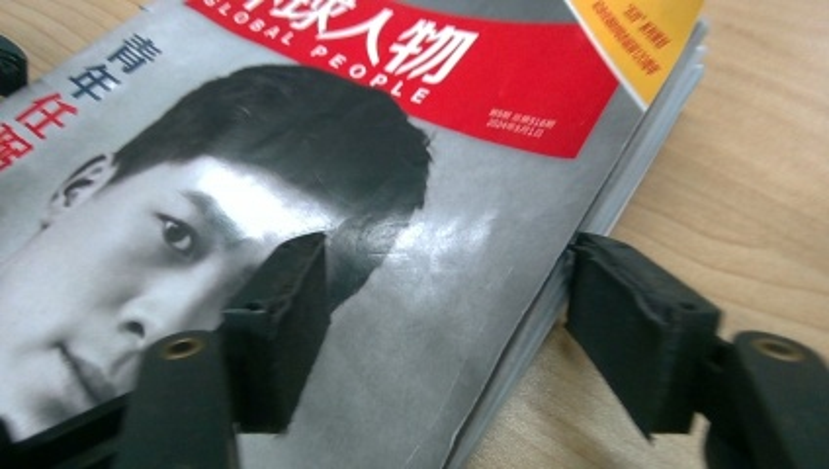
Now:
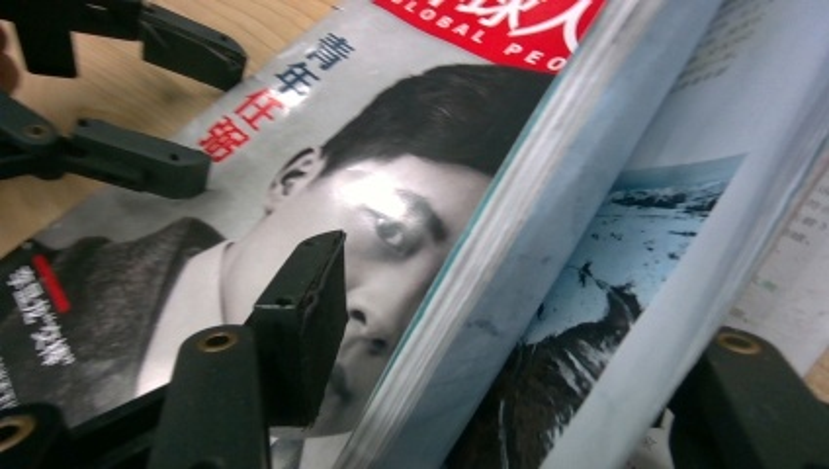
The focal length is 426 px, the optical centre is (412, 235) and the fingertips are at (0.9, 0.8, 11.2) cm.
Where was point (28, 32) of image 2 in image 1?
out of view
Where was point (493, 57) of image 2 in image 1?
[300, 58]
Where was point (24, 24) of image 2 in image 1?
out of view
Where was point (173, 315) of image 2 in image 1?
out of view
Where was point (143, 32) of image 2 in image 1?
out of view
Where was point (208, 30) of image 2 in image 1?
out of view
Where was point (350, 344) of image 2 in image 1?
[125, 360]
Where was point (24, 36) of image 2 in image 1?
out of view
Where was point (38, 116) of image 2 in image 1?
out of view
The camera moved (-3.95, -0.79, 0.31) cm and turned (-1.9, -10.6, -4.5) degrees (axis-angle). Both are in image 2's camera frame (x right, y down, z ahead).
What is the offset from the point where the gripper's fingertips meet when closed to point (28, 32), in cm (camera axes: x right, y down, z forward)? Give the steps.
Match in image 1: out of view, so can't triangulate
Estimated depth: about 16.3 cm
Right of the camera = (x - centre x) * depth / focal length = (28 - 412) * 16.3 / 426 = -14.7 cm
Down from the camera = (y - centre y) * depth / focal length = (32 - 235) * 16.3 / 426 = -7.8 cm
Offset = (right, down, depth) - fingertips = (-14.7, -7.8, 16.3) - (0.9, 0.8, 11.2) = (-15.6, -8.6, 5.1) cm
Is that point where the fingertips would close? no
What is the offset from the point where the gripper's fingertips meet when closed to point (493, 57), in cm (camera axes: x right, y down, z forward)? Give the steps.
Match in image 1: (300, 58)
Lens distortion: small
With the camera's turn undone = (300, 58) rotated by (1.9, 10.6, 4.5) degrees = (395, 41)
Shift in x = 395 - 493 = -98 px
Pixels from centre = 395 - 412 = -17 px
Depth = (focal length * move right - pixels from centre * move ahead) / shift = (426 * (-3.95) - (-17) * 0.31) / (-98) = (-1682.7 - (-5.27)) / (-98) = -1677.43 / (-98) = 17.1 cm
Right of the camera = (x - centre x) * depth / focal length = (493 - 412) * 17.1 / 426 = 3.3 cm
Down from the camera = (y - centre y) * depth / focal length = (57 - 235) * 17.1 / 426 = -7.1 cm
Offset = (right, down, depth) - fingertips = (3.3, -7.1, 17.1) - (0.9, 0.8, 11.2) = (2.4, -7.9, 5.9) cm
Is that point where the fingertips would close? no
